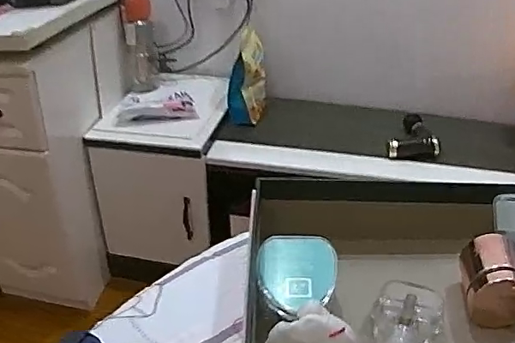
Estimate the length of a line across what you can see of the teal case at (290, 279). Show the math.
Real size ≈ 5.1 cm
Edges: (257, 279), (336, 279)
Size in the image = 336 - 257 = 79 px
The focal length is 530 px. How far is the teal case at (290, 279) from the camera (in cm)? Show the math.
Distance from the camera = focal length × real size / size in the image = 530 × 5.1 / 79 = 34.2 cm
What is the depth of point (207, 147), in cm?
118.2
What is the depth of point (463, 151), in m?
1.263
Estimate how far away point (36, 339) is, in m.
1.155
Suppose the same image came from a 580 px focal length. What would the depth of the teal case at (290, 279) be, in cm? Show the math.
Distance from the camera = focal length × real size / size in the image = 580 × 5.1 / 79 = 37.4 cm
